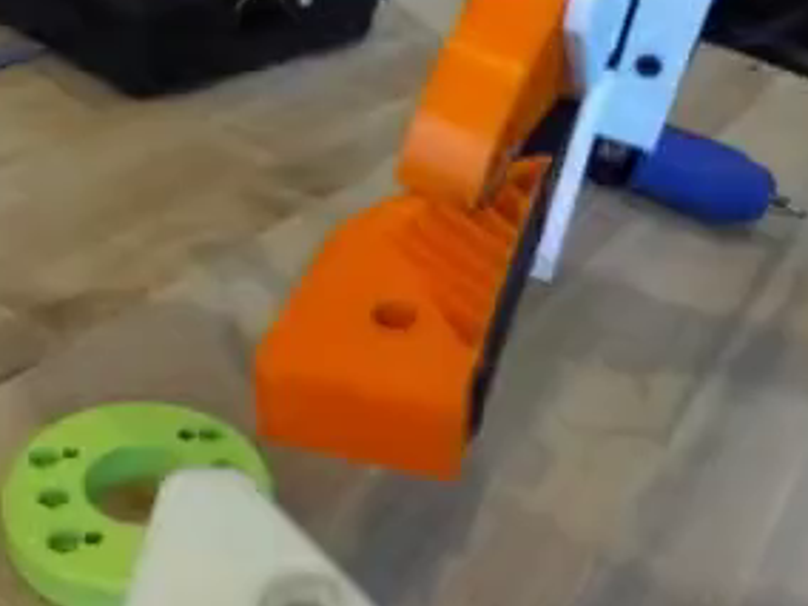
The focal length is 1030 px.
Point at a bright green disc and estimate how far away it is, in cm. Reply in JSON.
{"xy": [101, 459], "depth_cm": 35.7}
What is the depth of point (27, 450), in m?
0.351
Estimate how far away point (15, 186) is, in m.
0.520
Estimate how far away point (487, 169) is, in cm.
22.1
